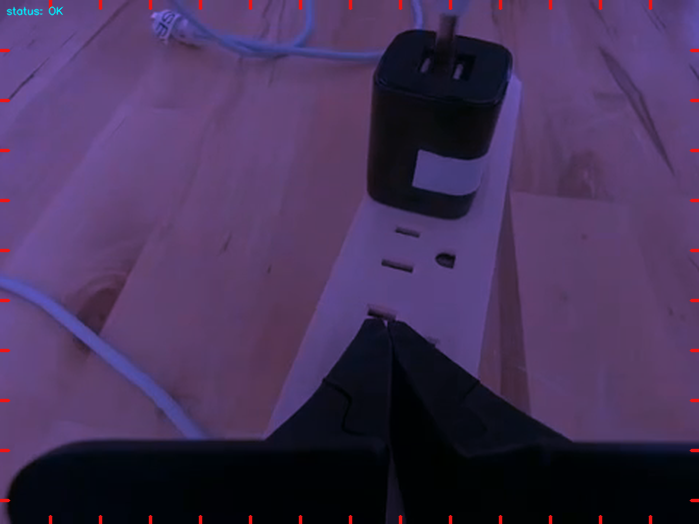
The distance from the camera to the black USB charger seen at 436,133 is 14.1 cm.
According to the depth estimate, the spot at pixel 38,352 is 16.1 cm from the camera.
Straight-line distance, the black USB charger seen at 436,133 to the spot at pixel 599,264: 9.3 cm.
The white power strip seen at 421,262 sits 15.4 cm from the camera.
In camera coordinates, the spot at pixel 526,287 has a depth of 17.7 cm.
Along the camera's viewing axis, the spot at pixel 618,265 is 18.5 cm out.
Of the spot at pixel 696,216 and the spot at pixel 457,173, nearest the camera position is the spot at pixel 457,173.
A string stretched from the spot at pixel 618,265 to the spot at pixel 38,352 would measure 21.7 cm.
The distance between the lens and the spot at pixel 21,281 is 17.8 cm.
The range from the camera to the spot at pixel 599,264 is 18.5 cm.
